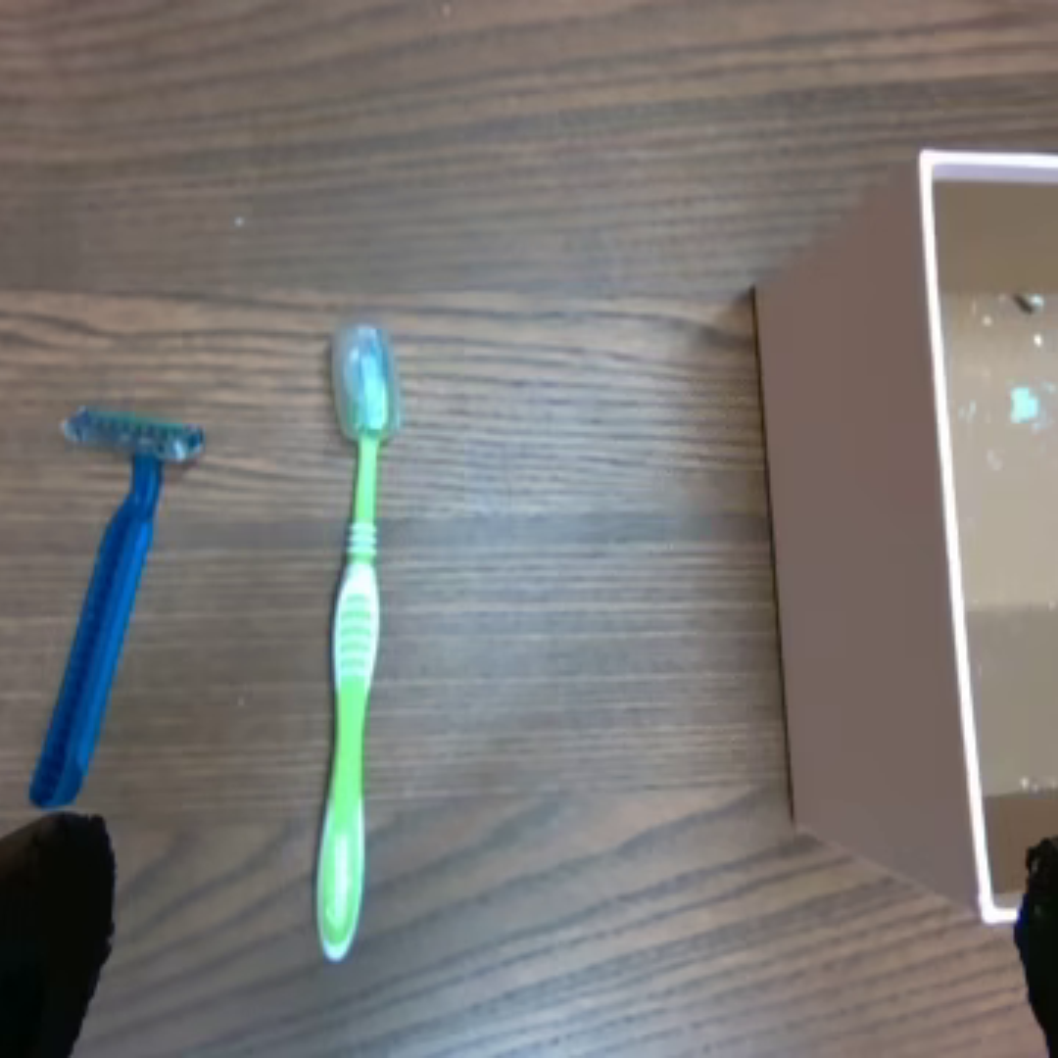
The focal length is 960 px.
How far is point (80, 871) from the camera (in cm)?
9.0
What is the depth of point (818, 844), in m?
0.32
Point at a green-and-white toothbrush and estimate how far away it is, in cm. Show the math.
Position in the image: (360, 354)
Opposite edges: (351, 942), (368, 328)
Size in pixels = √((368 − 351)² + (942 − 328)²) = 614 px
Real size ≈ 18.1 cm
Depth = focal length × real size / size in pixels = 960 × 18.1 / 614 = 28.3 cm
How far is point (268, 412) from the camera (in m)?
0.29
